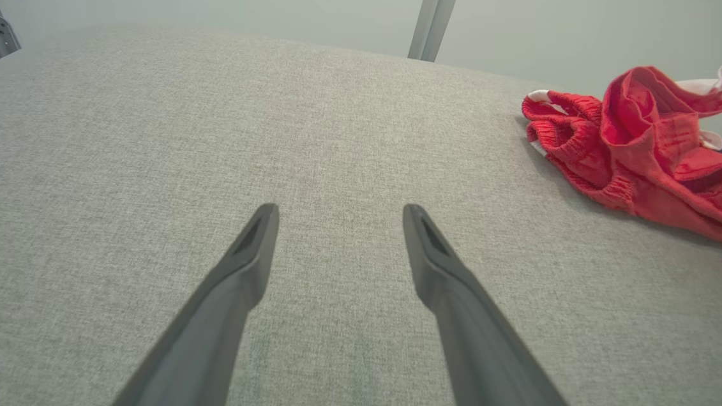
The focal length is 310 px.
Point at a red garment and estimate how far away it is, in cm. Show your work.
Pixel: (622, 147)
Edges: (631, 69), (631, 213)
Size in pixels = 213 - 69 = 144 px
Actual size ≈ 9.9 cm
Distance from the camera = focal length * actual size / size in pixels = 310 * 9.9 / 144 = 21.3 cm
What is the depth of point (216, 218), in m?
0.18
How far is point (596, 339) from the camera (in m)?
0.16
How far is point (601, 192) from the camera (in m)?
0.21
